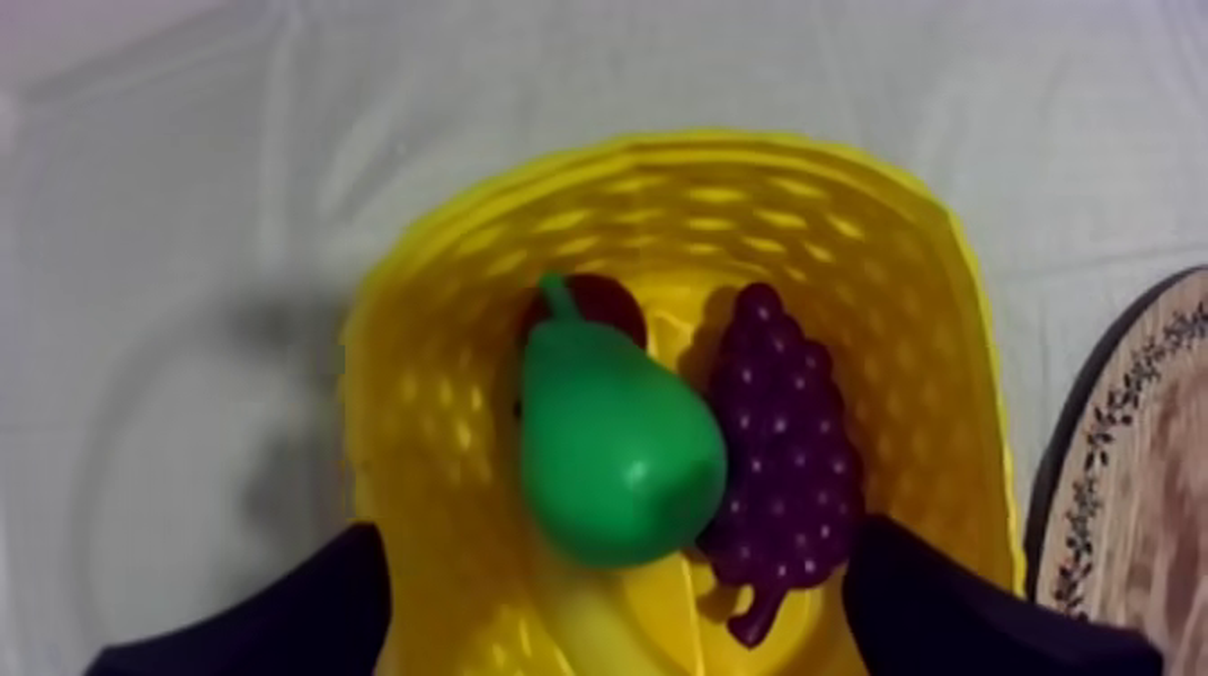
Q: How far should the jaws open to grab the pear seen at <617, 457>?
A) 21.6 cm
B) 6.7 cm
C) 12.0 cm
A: B
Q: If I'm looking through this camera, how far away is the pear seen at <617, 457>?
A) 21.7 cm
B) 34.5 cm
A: A
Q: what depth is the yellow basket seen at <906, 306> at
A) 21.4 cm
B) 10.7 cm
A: A
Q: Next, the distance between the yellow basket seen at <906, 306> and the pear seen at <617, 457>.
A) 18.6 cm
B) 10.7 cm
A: B
